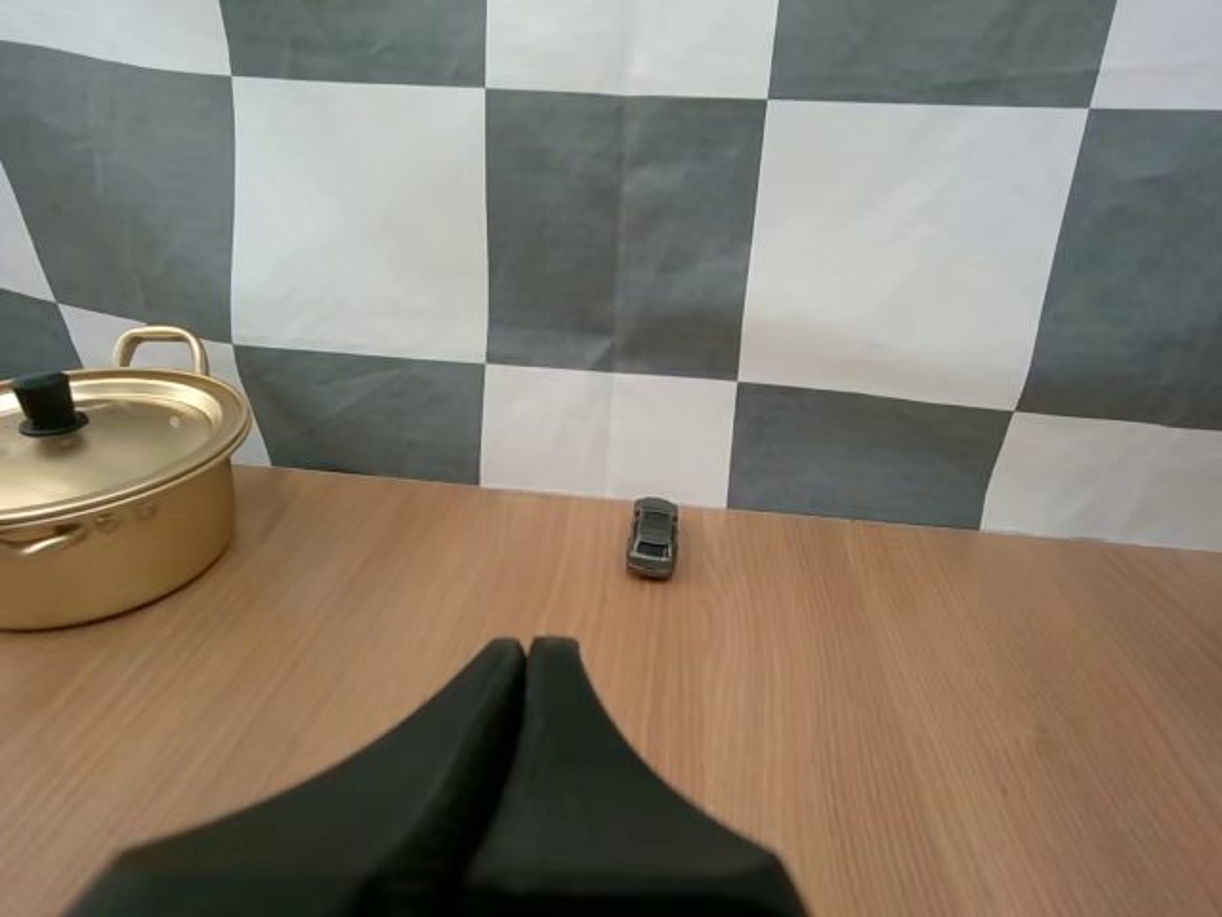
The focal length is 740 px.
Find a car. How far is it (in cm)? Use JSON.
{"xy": [655, 516], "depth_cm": 41.3}
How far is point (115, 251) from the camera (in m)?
0.469
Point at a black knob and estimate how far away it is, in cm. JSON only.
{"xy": [44, 392], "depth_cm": 34.6}
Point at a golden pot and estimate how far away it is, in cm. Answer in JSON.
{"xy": [117, 472], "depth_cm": 33.1}
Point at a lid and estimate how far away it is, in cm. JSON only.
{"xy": [90, 438], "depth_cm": 35.2}
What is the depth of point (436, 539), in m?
0.419
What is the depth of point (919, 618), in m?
0.378
